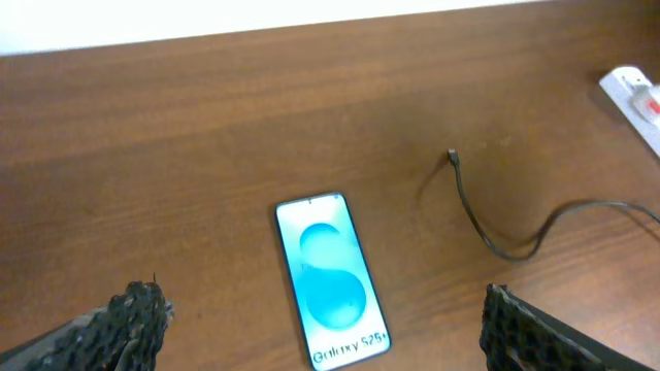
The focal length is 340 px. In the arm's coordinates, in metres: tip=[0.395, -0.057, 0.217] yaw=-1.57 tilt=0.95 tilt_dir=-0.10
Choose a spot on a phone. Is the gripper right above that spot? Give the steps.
Phone: pixel (344, 328)
Going straight down, the gripper lands at: (293, 343)
Gap right in the picture ≈ 0.044 m
Gap up in the picture ≈ 0.013 m
Picture right, in the arm's axes = (cos(yaw), sin(yaw)) = (cos(-1.57), sin(-1.57)) = (0.001, -1.000)
Picture up, in the arm's axes = (-sin(yaw), cos(yaw)) = (1.000, 0.001)
Move = gap right × picture right + gap up × picture up = 0.044 × (0.001, -1.000) + 0.013 × (1.000, 0.001) = (0.013, -0.044) m
New position = tip + move = (0.395, -0.057) + (0.013, -0.044) = (0.408, -0.101) m
Length of the move = √(0.013² + (-0.044)²) = 0.046 m
Lined up (within 0.02 m)? 0.046 ≥ 0.02, so no
